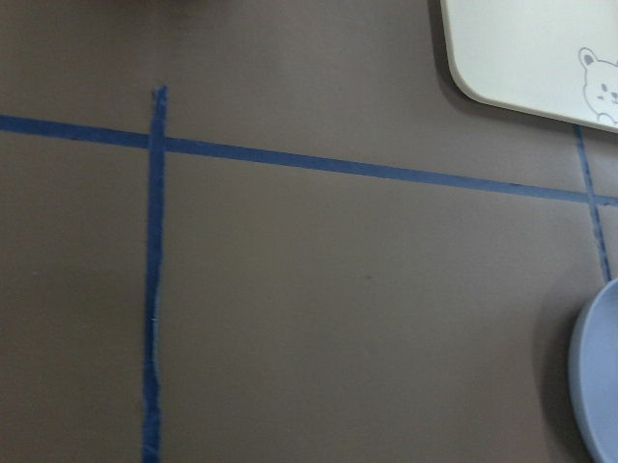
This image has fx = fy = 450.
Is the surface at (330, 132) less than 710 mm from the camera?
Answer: Yes.
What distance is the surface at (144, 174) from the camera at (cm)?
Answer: Roughly 28.0 cm.
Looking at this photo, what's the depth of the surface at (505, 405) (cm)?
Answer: Roughly 34.0 cm.
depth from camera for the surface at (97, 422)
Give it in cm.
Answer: Roughly 24.0 cm.
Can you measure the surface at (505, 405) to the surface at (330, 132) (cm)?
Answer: Roughly 24.6 cm.
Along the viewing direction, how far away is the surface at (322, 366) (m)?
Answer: Roughly 0.295 m.
